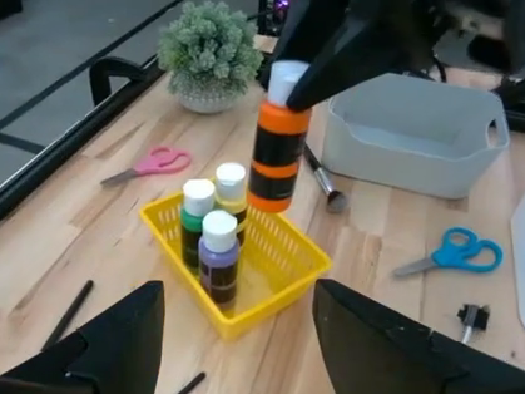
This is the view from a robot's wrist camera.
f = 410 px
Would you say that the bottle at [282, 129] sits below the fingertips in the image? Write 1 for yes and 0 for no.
0
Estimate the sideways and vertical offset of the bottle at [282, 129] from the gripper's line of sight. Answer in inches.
right 1.4 and up 1.1
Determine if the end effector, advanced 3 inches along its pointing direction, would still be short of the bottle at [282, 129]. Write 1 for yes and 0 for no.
1
